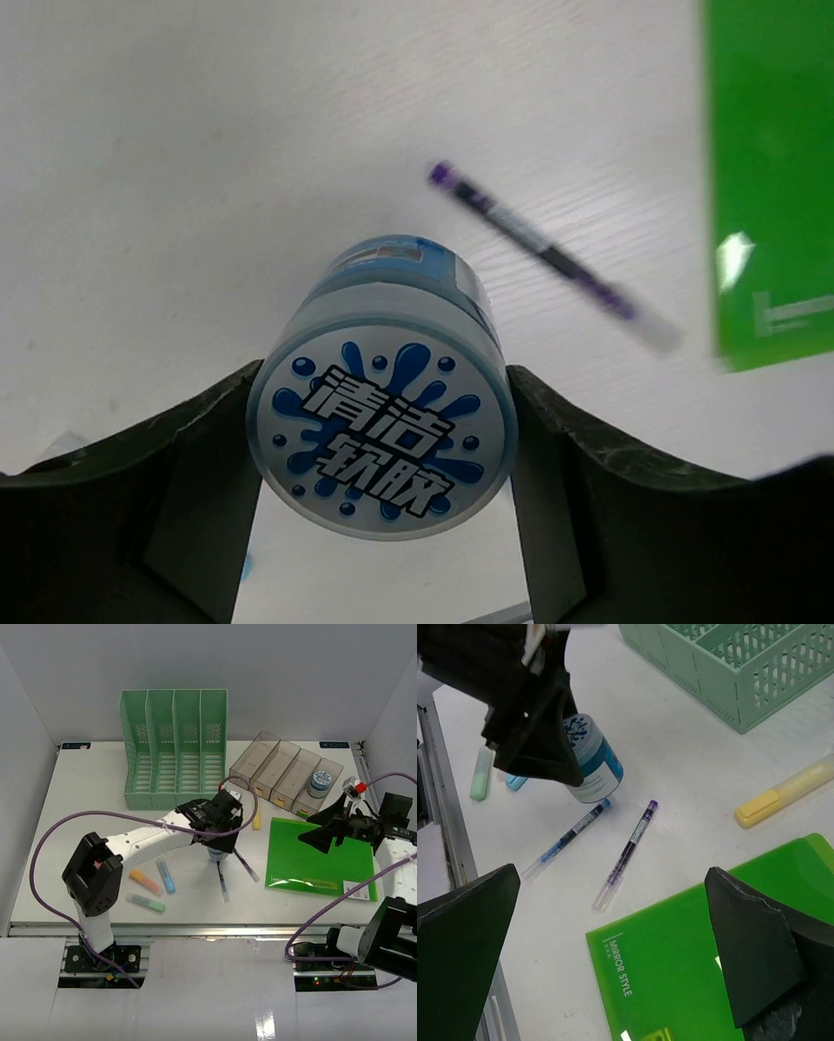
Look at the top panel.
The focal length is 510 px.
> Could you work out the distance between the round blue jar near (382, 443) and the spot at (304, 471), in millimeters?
about 20 mm
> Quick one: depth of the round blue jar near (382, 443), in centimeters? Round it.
about 12 cm
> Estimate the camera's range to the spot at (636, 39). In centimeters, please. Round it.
about 21 cm
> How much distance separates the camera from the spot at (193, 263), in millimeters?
about 227 mm
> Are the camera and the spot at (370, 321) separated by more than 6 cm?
yes
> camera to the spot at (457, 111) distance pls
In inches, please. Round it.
about 8 in
